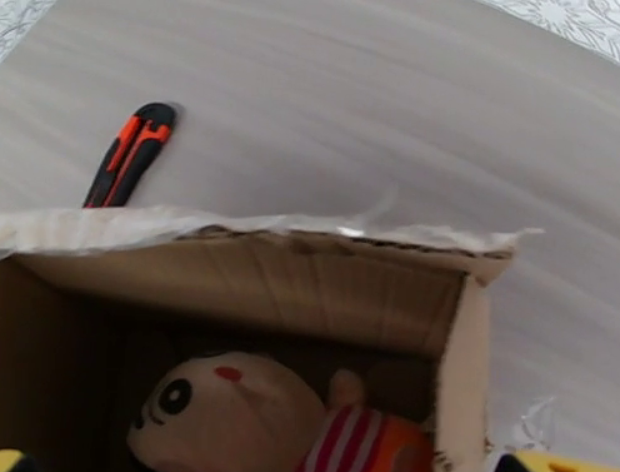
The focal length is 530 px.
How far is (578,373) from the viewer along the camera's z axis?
1.074 feet

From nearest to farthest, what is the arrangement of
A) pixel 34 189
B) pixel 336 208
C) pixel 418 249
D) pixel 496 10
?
pixel 418 249 → pixel 336 208 → pixel 34 189 → pixel 496 10

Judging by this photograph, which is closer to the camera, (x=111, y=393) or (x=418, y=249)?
(x=418, y=249)

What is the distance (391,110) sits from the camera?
42.6cm

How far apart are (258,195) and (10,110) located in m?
0.303

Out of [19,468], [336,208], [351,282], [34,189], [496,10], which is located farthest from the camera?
[496,10]

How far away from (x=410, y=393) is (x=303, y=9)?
0.366 meters

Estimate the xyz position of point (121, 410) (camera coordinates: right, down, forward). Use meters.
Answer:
(-0.132, 0.124, 0.342)

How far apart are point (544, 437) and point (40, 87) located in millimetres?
562

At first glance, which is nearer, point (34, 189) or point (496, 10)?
point (34, 189)

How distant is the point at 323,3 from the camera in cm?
48.5

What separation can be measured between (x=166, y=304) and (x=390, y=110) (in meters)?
0.249

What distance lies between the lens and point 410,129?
41.8 centimetres

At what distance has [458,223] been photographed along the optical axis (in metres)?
0.381

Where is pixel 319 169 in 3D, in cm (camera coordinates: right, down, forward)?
(0.7, -5.1, 41.0)

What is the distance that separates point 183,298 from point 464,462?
0.170m

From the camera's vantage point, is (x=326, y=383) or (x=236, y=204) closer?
(x=326, y=383)

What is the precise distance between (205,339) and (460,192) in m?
0.218

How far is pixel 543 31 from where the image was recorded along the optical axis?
0.450m

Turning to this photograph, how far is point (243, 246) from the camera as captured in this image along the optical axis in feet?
0.538

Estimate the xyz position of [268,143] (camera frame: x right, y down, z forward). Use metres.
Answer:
(-0.034, -0.075, 0.425)

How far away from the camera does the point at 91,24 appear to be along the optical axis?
0.516 metres

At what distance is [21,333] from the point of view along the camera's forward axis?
0.802 ft
